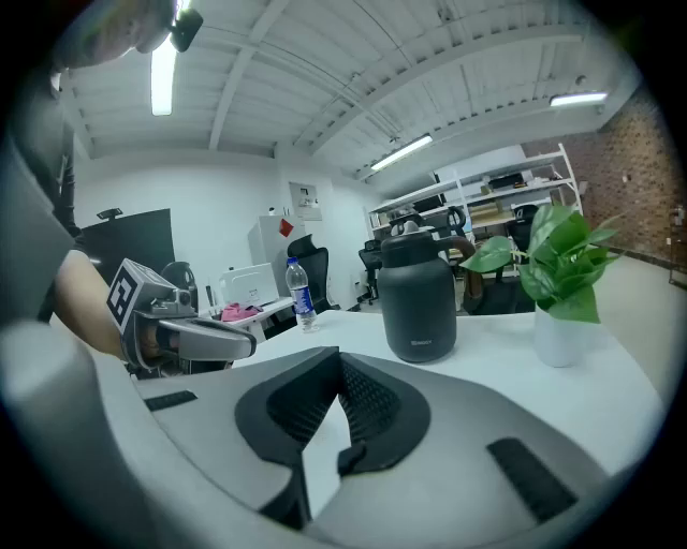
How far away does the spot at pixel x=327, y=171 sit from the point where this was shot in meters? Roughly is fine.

About 2.7 m.

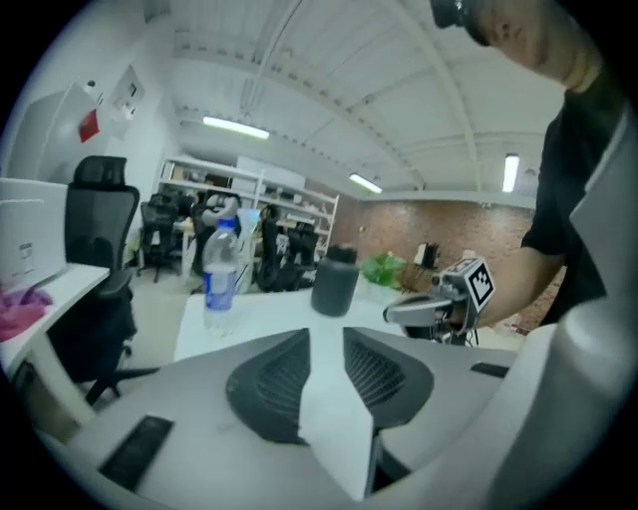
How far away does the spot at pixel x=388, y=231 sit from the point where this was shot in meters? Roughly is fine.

About 4.2 m.

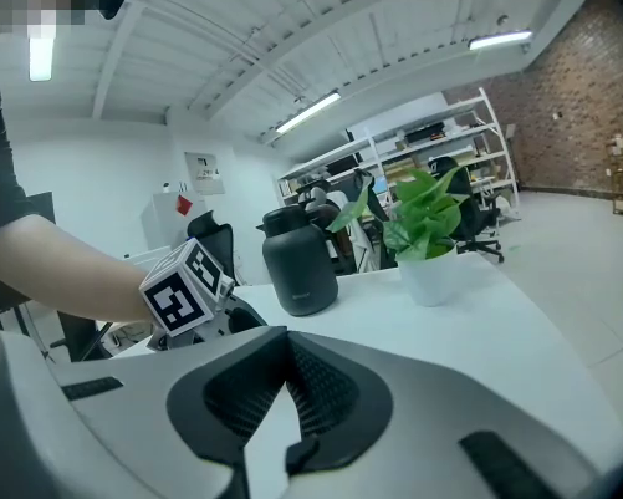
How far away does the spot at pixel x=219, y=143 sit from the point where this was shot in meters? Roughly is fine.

About 2.3 m.

